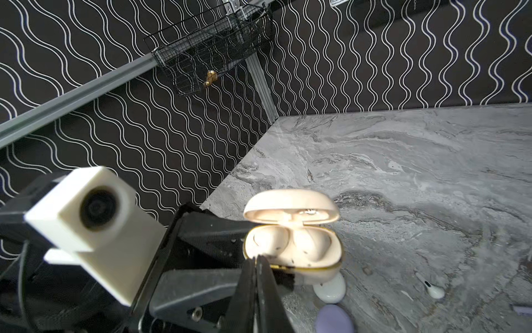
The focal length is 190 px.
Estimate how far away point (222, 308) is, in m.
0.124
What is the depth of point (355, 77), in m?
0.599
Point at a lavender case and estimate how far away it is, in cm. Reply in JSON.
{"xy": [334, 319], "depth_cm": 25.2}
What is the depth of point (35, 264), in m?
0.133
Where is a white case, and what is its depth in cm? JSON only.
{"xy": [293, 206], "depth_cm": 9.6}
